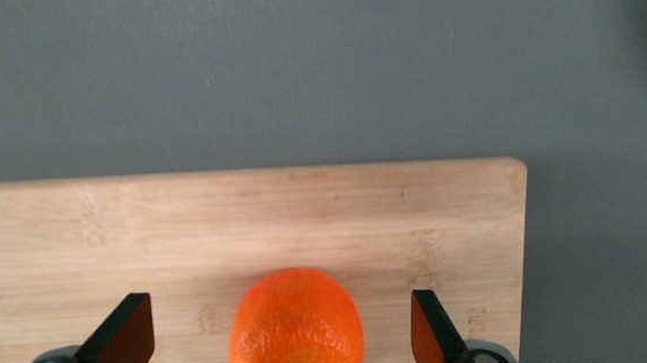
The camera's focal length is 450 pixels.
Operator: Distance from the end of the fingers to the orange @ (297,341), please. A rough figure will do.
Robot: 4 cm
